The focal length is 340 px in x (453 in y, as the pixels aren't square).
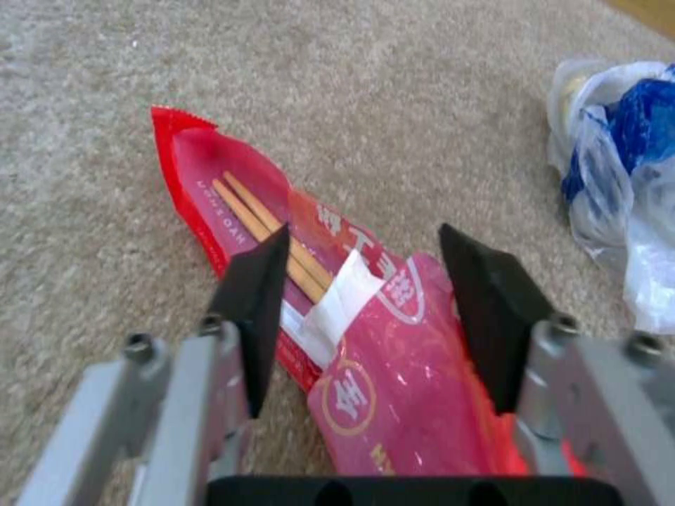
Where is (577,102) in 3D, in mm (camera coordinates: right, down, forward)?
(148, -68, 209)

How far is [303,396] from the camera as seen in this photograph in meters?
0.13

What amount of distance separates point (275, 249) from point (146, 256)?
0.07 m

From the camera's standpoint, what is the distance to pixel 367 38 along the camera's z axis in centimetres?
26.8

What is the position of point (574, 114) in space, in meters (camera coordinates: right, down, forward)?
(0.146, -0.063, 0.209)

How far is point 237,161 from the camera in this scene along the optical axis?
6.49 inches

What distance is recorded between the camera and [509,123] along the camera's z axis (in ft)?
0.80

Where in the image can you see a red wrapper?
(394, 366)

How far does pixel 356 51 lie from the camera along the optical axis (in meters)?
0.25

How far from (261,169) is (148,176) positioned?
52 millimetres

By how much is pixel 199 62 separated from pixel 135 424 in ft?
0.61

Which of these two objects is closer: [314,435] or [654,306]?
[314,435]

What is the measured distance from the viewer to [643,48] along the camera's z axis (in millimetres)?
390

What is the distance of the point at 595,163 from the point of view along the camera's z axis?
192mm

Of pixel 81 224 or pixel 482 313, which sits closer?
pixel 482 313

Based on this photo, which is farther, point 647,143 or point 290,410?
point 647,143

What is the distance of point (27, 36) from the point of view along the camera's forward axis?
191 millimetres

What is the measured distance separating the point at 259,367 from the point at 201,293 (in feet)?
0.22
